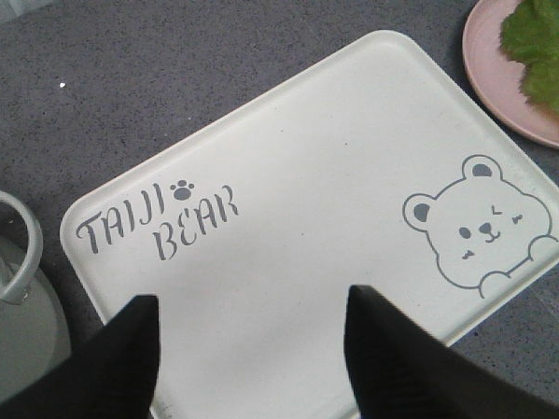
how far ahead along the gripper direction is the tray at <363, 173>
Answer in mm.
roughly 292 millimetres
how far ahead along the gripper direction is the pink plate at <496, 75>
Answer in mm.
roughly 354 millimetres
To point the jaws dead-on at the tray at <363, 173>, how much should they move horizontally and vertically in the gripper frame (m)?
0.107 metres right; 0.055 metres down
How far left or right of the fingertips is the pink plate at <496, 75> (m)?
0.242 metres right
